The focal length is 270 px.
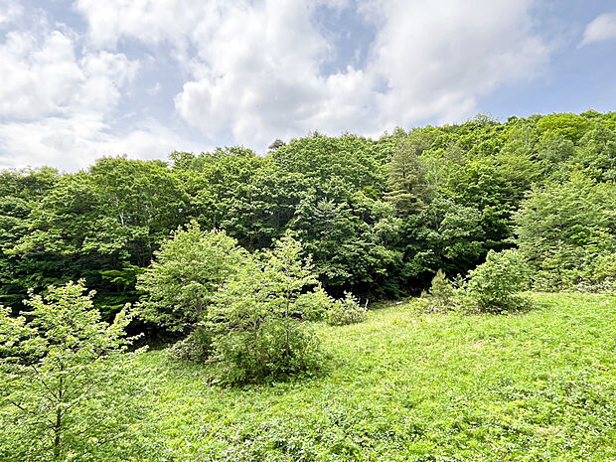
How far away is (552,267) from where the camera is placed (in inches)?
513

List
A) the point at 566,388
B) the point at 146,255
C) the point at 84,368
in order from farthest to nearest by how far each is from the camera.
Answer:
the point at 146,255 → the point at 566,388 → the point at 84,368

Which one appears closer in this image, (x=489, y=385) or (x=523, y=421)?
(x=523, y=421)

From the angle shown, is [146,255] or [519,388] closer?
[519,388]

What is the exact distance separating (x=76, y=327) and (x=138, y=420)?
70.1 inches

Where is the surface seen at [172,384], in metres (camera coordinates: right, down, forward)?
(-4.43, 5.00, 8.89)

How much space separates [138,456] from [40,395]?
1.63 meters

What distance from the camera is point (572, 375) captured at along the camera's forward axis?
17.2 feet

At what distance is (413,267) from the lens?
21.6 metres

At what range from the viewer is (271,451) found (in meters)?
4.75

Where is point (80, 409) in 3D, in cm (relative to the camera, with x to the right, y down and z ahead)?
(-328, 259, 393)

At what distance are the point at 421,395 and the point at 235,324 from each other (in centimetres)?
549

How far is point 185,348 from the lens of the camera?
11.4 metres

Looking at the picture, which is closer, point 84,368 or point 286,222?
point 84,368

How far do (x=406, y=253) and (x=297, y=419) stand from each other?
65.2 feet

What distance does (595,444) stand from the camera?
3.72m

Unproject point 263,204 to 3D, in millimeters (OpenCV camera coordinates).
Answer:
(-3460, -2099, 21281)

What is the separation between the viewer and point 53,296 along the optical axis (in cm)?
438

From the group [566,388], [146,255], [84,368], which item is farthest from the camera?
[146,255]

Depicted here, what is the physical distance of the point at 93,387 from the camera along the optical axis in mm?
4129

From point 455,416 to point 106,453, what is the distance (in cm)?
545

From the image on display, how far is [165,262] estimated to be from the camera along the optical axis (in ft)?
37.4

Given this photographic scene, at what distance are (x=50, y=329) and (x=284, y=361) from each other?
5255 mm
